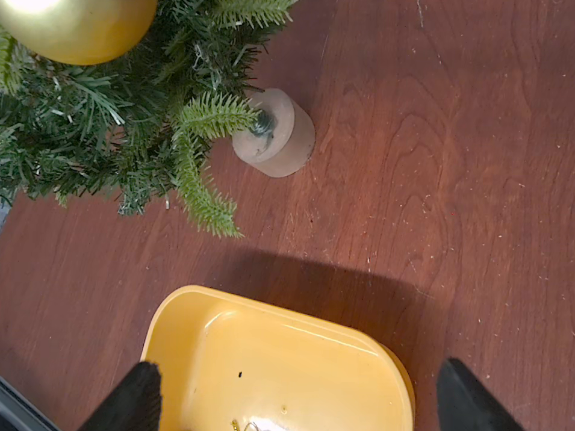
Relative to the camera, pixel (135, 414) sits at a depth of 3.5 inches.
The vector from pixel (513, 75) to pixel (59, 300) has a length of 23.6 inches.
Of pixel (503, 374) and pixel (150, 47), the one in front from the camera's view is pixel (150, 47).
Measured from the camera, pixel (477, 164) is 13.3 inches away.
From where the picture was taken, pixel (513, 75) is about 13.1 inches away.
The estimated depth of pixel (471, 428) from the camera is 3.3 inches.
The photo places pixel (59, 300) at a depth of 22.8 inches.
